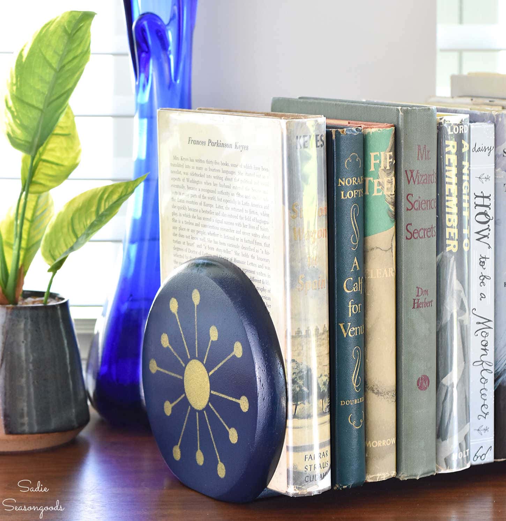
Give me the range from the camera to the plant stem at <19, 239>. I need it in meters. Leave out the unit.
0.741
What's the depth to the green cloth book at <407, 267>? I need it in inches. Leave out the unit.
26.2
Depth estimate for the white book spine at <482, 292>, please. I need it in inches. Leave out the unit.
27.2
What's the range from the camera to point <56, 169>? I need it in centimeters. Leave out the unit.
75.2
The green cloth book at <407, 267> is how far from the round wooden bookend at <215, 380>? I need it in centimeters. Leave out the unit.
13.2
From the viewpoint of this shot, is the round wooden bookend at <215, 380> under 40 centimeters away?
Nope.
